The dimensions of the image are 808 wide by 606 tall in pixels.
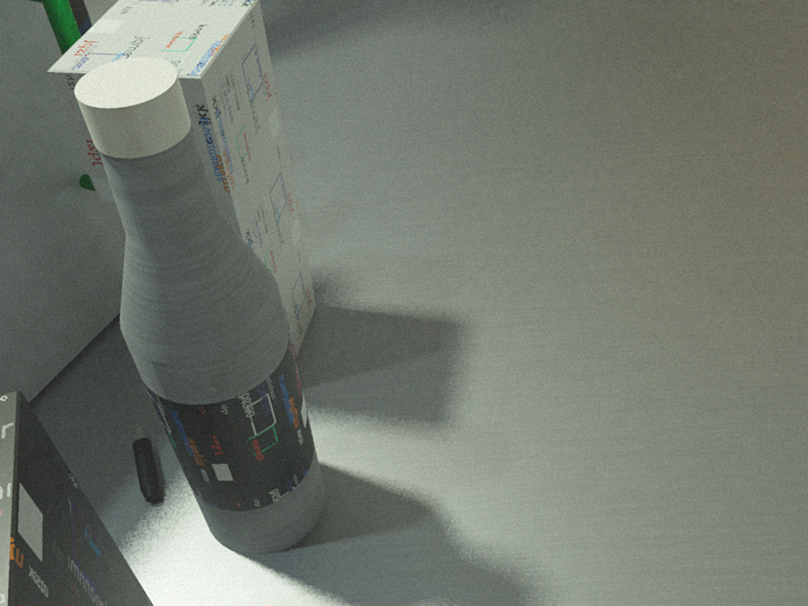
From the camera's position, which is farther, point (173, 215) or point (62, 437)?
point (62, 437)

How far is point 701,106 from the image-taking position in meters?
0.633

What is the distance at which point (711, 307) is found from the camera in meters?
0.474

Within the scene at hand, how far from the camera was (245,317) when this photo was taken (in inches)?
11.09

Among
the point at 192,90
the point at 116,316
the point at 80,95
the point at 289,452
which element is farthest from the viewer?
the point at 116,316

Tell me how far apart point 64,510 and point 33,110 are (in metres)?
0.228

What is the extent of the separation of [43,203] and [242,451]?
0.196 m

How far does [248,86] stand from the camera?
35.5cm

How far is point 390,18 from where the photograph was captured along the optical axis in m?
0.778

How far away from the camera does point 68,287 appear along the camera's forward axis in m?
0.450

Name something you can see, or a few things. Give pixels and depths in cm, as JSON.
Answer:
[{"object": "bottle", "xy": [203, 318], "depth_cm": 27.3}]

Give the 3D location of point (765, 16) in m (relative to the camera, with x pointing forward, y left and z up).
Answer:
(0.737, -0.337, 0.267)

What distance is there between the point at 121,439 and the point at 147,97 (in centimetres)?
25.4

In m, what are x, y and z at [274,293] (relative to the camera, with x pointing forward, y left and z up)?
(0.298, 0.049, 0.003)

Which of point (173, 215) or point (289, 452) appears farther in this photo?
point (289, 452)

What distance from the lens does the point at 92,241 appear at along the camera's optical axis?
458 millimetres

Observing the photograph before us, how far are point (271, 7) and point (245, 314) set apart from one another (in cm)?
61.7

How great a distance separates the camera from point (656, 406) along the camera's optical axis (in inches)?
16.70
